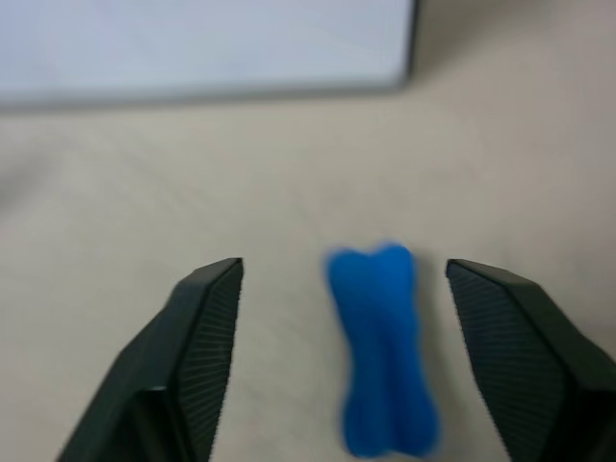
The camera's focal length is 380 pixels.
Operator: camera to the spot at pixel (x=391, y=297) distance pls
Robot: That's 16.1 cm.
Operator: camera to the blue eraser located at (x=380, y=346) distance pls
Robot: That's 15.3 cm.
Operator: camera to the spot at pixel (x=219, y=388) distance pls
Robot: That's 7.9 cm.
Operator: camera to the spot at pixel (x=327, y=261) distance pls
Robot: That's 17.3 cm.
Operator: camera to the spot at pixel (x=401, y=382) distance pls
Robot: That's 14.4 cm.
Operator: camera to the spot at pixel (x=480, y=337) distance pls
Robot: That's 8.5 cm.
